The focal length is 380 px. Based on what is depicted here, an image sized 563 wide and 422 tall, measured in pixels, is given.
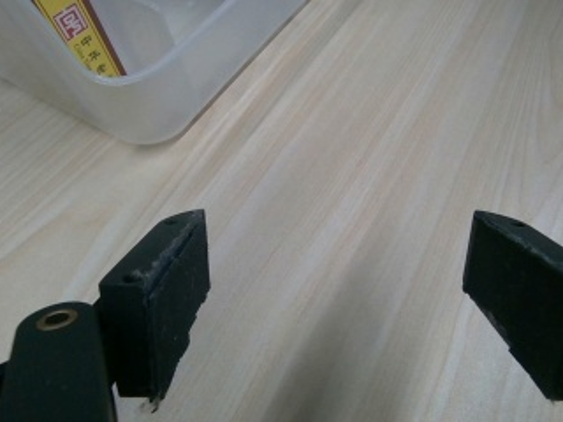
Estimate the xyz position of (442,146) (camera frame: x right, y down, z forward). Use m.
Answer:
(0.083, -0.033, 0.190)

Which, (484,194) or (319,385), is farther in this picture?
(484,194)

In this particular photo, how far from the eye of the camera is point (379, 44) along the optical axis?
0.229m

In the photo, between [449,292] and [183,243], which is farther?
[449,292]

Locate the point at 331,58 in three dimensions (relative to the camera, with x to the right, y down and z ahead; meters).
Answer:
(0.030, -0.090, 0.223)

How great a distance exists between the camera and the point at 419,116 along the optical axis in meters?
0.200

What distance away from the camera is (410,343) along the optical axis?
0.145m

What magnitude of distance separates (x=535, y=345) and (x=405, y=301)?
8.1cm

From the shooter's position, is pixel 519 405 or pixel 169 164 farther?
pixel 169 164

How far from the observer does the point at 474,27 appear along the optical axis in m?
0.236

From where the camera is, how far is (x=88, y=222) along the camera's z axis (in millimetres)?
175

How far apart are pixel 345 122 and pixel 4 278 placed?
17.0 cm

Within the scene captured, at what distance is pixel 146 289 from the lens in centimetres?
6.6

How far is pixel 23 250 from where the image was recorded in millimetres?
169

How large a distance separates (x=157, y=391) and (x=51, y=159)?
163 millimetres

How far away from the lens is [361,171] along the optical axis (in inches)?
7.25

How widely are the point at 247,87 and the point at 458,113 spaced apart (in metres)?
0.117
